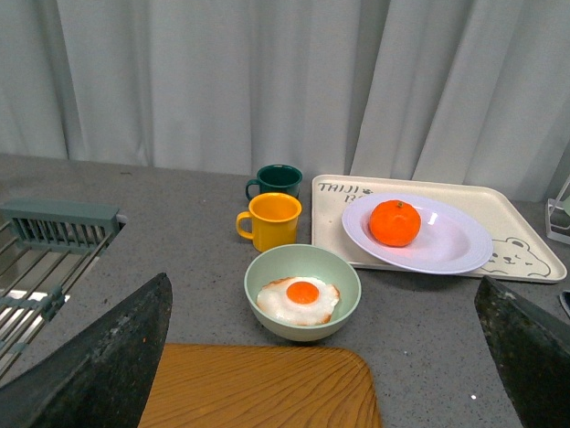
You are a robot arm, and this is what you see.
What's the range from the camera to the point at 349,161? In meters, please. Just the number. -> 0.740
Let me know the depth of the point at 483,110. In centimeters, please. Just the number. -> 63.7
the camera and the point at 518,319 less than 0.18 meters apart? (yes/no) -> yes
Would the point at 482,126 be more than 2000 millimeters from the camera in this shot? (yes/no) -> no
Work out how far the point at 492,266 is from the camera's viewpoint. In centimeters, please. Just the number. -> 54.6
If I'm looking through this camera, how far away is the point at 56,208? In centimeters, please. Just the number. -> 62.2
